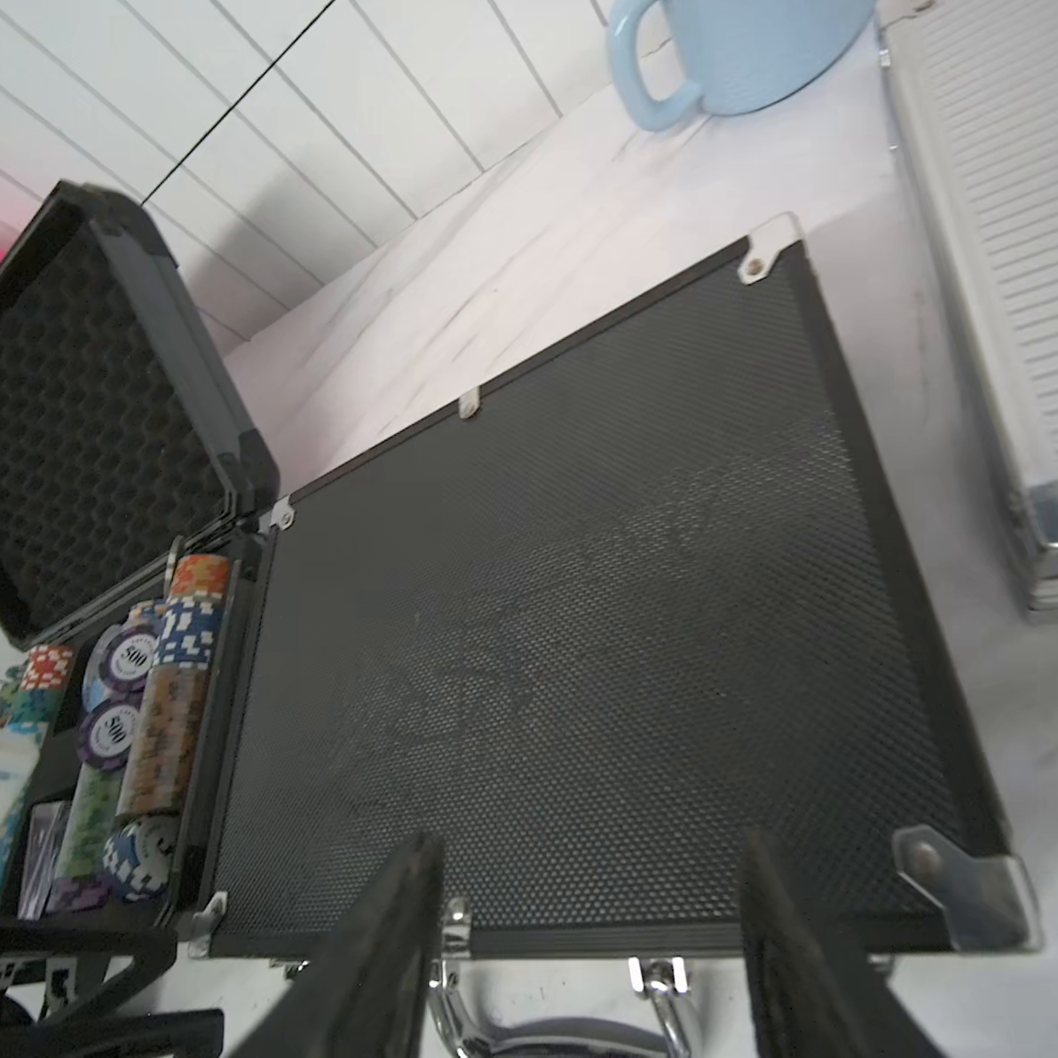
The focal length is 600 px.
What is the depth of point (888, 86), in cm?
20.6
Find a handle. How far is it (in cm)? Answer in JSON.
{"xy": [655, 116], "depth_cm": 33.3}
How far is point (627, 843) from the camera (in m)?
0.164
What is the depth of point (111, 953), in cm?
23.8
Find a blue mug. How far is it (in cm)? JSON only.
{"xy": [756, 43], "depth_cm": 29.9}
